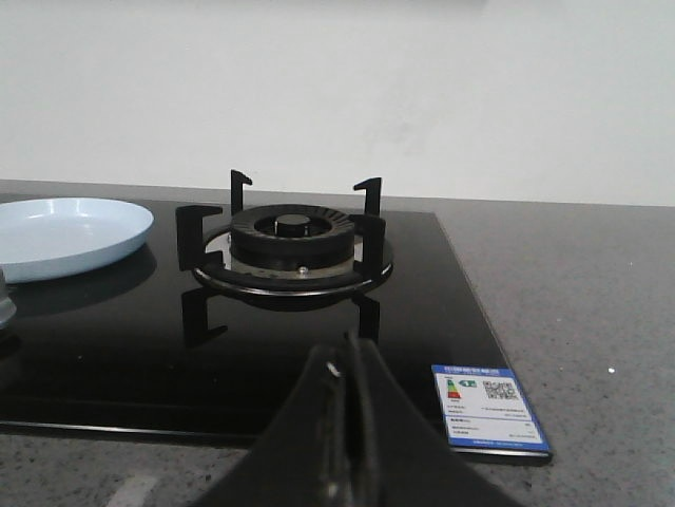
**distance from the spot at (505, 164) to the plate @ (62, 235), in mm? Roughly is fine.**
553

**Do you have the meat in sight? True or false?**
false

